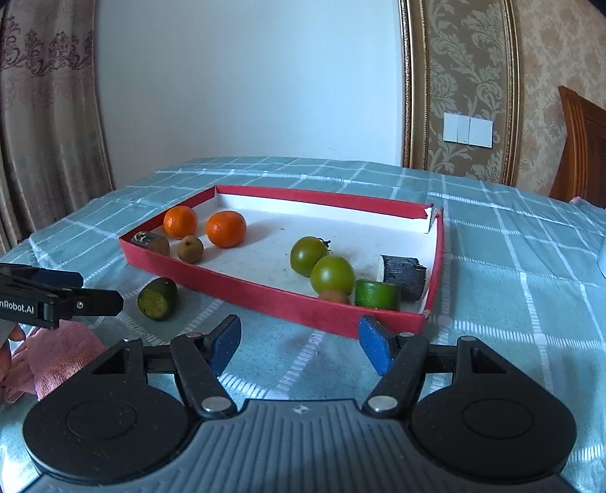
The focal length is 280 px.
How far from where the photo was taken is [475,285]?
22.9cm

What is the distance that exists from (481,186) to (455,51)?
0.480 meters

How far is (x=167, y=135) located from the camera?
0.968 metres

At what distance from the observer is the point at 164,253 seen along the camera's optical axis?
281mm

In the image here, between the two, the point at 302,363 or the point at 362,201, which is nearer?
the point at 302,363

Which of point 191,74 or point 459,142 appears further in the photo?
point 191,74

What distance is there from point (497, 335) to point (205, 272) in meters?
0.236

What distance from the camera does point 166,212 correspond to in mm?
335

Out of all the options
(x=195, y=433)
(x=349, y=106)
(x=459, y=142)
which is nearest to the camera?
(x=195, y=433)

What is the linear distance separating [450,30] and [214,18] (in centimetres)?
79.1

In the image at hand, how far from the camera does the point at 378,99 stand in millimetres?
787

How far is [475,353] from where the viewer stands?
0.075 metres

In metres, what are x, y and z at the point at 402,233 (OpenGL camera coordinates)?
(0.119, 0.023, -0.315)

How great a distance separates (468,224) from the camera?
340 millimetres

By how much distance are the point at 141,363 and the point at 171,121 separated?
44.13 inches

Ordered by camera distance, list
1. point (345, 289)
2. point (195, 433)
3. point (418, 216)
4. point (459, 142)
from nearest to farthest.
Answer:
point (195, 433) < point (345, 289) < point (418, 216) < point (459, 142)

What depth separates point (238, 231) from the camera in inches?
11.79

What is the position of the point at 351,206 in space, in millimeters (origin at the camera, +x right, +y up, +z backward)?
(63, 56, -340)

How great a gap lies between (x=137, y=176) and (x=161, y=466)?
4.277ft

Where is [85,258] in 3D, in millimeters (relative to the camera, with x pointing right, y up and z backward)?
(-297, -8, -311)

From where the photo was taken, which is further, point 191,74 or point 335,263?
point 191,74

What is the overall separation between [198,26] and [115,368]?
1.133 metres

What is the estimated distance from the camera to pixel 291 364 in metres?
0.174
